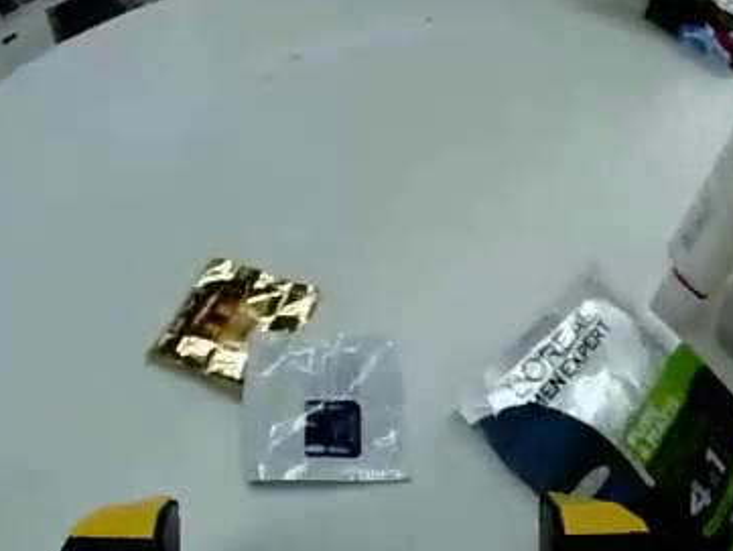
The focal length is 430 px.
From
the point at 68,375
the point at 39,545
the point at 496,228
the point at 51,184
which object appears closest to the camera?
the point at 39,545

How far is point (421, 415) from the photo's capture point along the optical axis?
162mm

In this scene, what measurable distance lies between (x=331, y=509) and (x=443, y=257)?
13.0 cm

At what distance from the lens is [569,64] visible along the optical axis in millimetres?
414

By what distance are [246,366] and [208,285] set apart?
0.172 feet

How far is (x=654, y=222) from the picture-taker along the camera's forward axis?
242 millimetres

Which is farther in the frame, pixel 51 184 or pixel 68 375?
pixel 51 184

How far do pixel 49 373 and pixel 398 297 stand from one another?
0.179 meters

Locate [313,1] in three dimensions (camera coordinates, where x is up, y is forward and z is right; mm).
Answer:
(411, 542, -72)

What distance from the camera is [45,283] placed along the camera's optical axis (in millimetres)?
204

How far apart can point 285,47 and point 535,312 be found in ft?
1.213

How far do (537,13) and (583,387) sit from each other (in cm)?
64.4

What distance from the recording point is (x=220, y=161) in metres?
0.268

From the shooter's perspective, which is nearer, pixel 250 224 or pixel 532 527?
pixel 532 527

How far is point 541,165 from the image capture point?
27.1 centimetres

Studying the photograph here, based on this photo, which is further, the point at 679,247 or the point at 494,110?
the point at 494,110

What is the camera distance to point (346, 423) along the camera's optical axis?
0.158 meters

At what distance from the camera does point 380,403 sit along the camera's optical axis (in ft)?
0.541

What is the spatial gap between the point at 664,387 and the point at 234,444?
19.4 cm

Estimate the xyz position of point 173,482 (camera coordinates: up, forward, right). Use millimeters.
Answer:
(-79, 141, -75)

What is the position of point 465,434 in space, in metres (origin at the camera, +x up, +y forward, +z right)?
(-0.061, 0.157, 0.040)

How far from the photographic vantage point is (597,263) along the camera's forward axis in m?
0.215

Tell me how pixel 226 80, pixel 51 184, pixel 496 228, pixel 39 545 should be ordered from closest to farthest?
pixel 39 545, pixel 496 228, pixel 51 184, pixel 226 80
